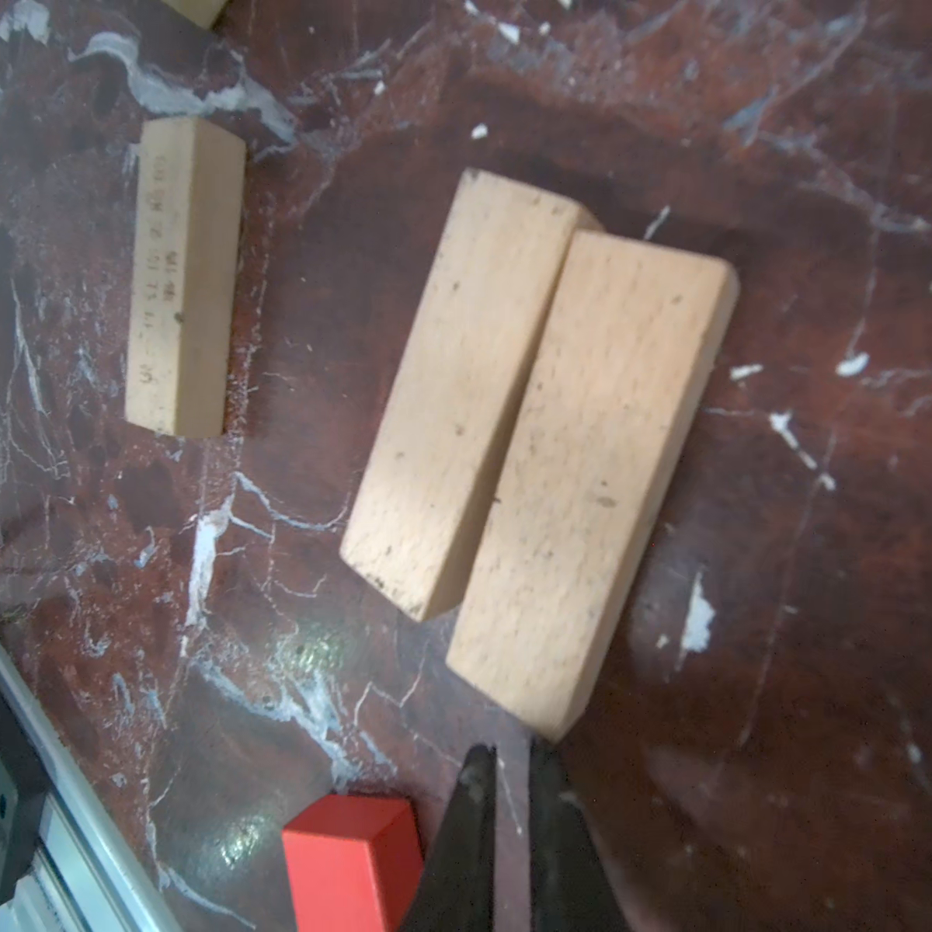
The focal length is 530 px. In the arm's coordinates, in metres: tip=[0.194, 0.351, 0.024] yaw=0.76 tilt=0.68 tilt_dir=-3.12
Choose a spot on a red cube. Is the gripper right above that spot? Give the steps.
Red cube: at (351, 855)
Where the gripper would land: (534, 734)
Offset right in the image ≈ -0.035 m
Offset up in the image ≈ -0.027 m
Image right, in the arm's axes = (cos(yaw), sin(yaw)) = (cos(0.76), sin(0.76)) = (0.725, 0.689)
Image up, in the arm's axes = (-sin(yaw), cos(yaw)) = (-0.689, 0.725)
Move = offset right × image right + offset up × image up = -0.035 × (0.725, 0.689) + (-0.027) × (-0.689, 0.725) = (-0.007, -0.044) m
New position = tip + move = (0.194, 0.351) + (-0.007, -0.044) = (0.187, 0.307) m
Length of the move = √((-0.007)² + (-0.044)²) = 0.045 m
Lined up (within 0.02 m)? 0.045 ≥ 0.02, so no
